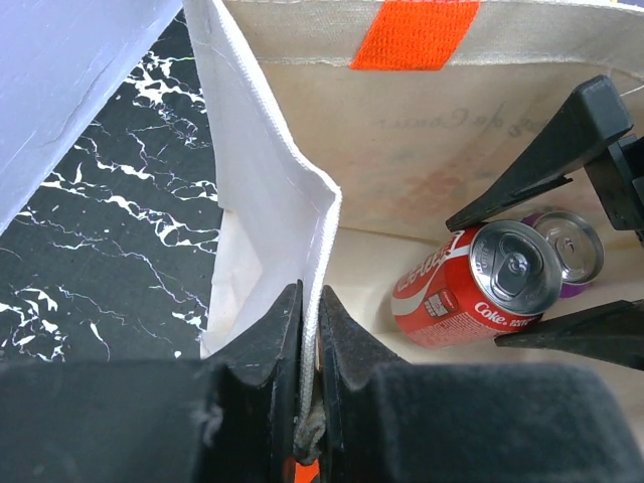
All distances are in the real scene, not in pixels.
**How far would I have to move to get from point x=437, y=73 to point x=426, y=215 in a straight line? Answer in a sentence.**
The estimated distance from point x=426, y=215 to point x=437, y=73 is 15.7 cm.

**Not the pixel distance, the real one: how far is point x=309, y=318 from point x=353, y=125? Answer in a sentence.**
Point x=353, y=125 lies at a distance from point x=309, y=318 of about 11.6 cm.

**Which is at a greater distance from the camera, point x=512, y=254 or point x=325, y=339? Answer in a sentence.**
Out of point x=512, y=254 and point x=325, y=339, the one further from the camera is point x=512, y=254.

